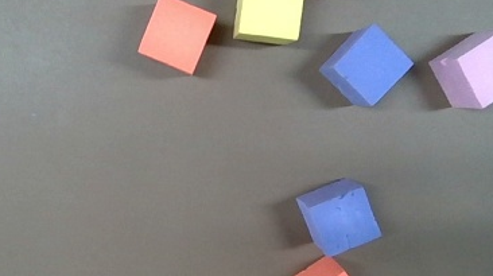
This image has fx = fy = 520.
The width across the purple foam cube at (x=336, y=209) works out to 2.6 in.
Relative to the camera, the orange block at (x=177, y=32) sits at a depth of 20.4 in.
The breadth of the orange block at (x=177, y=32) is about 2.3 in.
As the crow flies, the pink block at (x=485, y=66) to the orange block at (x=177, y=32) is 12.4 in.
